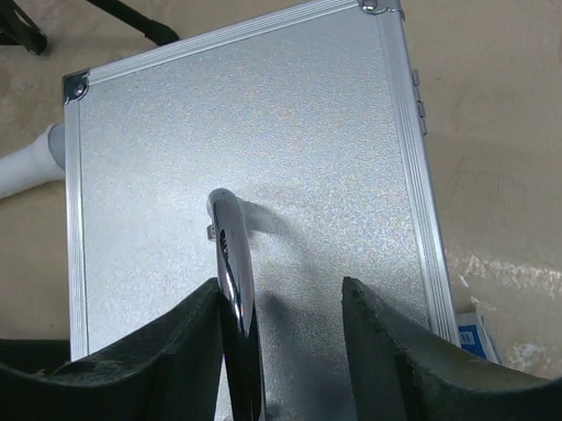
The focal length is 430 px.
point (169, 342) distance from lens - 8.7 centimetres.
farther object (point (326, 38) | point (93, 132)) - Point (93, 132).
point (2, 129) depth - 44.0 centimetres.
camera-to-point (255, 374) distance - 12.3 centimetres.
